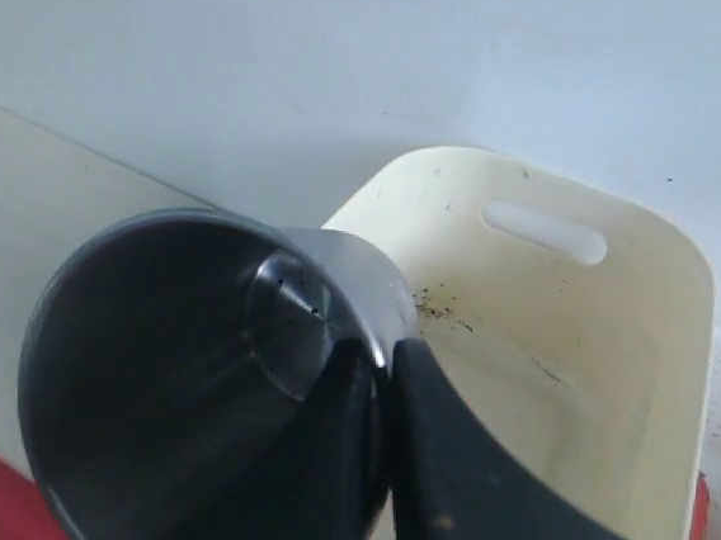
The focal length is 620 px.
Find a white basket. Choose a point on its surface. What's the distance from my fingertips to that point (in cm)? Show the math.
Where the fingertips would meet: pixel (374, 376), depth: about 12.0 cm
White basket: pixel (578, 355), depth: about 40.6 cm
Ahead = object depth - fingertip depth = 40.6 - 12.0 = 28.6 cm
Right of the fingertips: about 13.1 cm
Down from the fingertips: about 6.2 cm
Total distance = sqrt(ahead^2 + right^2 + down^2) = sqrt(28.6^2 + 13.1^2 + 6.2^2) = 32.1 cm
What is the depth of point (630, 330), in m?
0.367
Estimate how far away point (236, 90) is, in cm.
45.9
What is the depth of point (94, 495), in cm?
12.2
